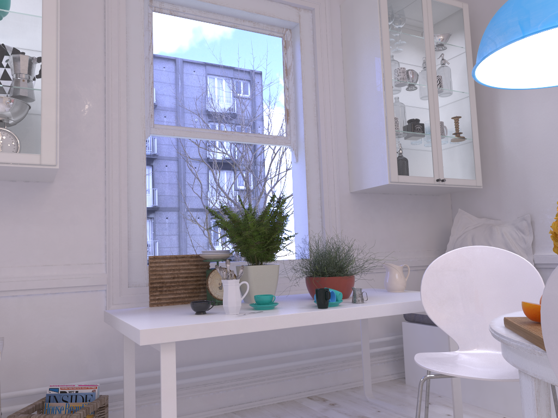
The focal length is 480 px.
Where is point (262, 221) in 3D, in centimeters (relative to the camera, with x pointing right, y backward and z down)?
(-7, -218, 6)

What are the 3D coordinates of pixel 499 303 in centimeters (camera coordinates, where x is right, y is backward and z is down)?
(84, -185, 36)

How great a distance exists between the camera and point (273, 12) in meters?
3.13

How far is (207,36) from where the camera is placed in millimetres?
3014

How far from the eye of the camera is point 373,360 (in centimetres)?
317

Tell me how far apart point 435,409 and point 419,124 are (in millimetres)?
1666

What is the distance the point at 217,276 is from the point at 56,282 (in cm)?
78

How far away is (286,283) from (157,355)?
2.79 feet

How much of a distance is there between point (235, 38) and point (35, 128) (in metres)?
1.52

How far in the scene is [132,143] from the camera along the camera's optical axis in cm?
261

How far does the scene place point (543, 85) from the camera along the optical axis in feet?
5.80

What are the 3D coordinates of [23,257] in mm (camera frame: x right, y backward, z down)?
(-1208, -2282, 230)

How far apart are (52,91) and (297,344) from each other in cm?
191

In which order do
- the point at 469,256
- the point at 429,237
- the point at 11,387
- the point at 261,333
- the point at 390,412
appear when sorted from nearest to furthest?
1. the point at 469,256
2. the point at 11,387
3. the point at 390,412
4. the point at 261,333
5. the point at 429,237

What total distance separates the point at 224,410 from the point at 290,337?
0.56 m

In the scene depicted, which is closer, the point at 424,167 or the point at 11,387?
the point at 11,387

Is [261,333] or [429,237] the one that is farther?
[429,237]

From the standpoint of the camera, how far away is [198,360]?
8.62 feet

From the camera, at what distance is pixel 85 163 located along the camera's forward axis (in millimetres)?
2457

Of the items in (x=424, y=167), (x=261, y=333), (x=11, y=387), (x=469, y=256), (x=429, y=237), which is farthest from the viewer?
(x=429, y=237)

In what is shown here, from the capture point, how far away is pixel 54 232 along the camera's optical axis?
2357 millimetres

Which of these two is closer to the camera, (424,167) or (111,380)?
(111,380)

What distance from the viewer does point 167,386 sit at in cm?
158
